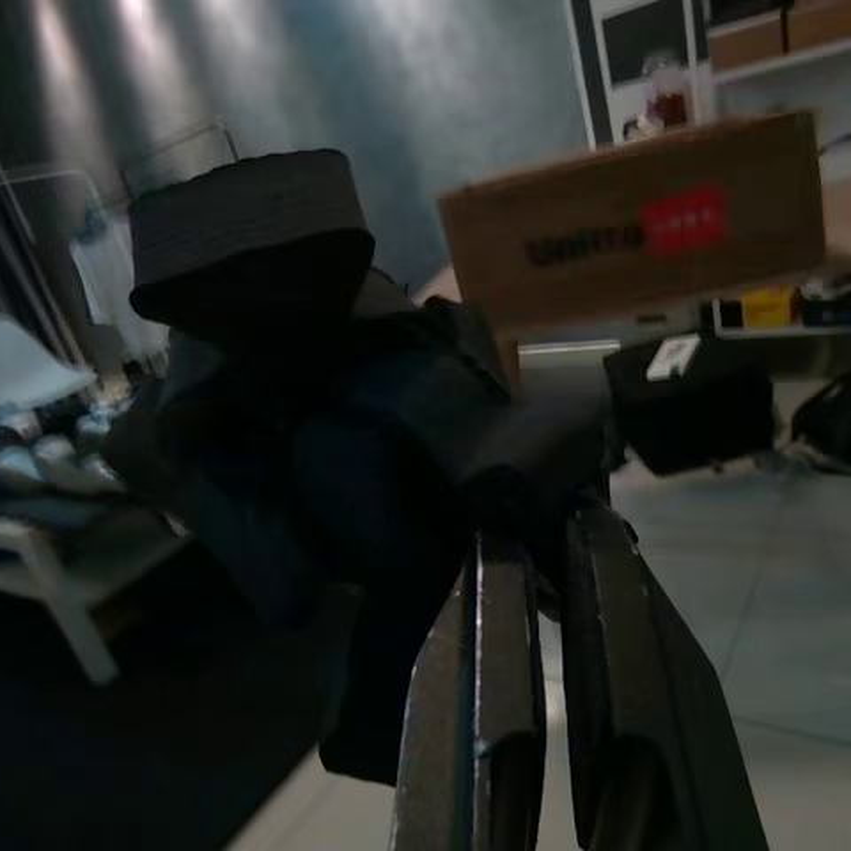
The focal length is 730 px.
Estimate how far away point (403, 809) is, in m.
0.066
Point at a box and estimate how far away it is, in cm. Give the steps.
Pixel: (688, 213)
Edge pixels: (457, 271), (820, 183)
Size in the image = sqrt((820 - 457)**2 + (271 - 183)**2) = 374 px
Actual size ~ 46.0 cm
Distance from the camera = focal length * actual size / size in the image = 730 * 46.0 / 374 = 89.8 cm
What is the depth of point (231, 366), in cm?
12.9
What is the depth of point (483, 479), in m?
0.103
